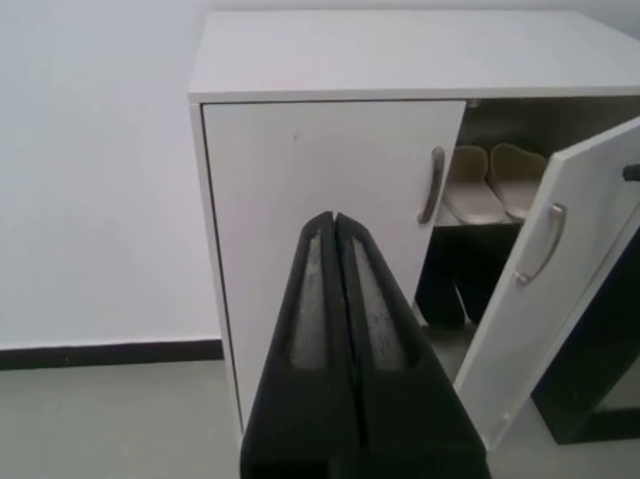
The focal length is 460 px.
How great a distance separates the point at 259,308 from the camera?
543mm

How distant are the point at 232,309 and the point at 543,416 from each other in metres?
0.739

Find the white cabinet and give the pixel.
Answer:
(439,54)

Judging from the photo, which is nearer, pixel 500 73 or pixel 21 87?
pixel 500 73

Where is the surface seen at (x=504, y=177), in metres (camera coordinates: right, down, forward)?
(0.250, -0.084, 0.643)

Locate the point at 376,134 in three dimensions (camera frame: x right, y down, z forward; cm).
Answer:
(4.9, -9.4, 41.7)

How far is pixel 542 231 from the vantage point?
0.420 m

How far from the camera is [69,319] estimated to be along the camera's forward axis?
0.884 meters

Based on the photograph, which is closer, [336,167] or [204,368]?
[336,167]

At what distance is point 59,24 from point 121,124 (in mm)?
141

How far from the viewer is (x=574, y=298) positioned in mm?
597

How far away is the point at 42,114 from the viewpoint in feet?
2.055

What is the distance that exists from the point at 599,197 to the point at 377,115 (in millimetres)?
229

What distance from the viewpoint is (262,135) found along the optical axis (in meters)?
0.398

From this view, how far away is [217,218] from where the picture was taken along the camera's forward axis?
44.5cm

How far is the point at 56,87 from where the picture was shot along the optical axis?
1.988 ft

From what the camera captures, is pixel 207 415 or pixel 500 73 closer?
pixel 500 73

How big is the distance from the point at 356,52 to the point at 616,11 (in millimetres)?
439
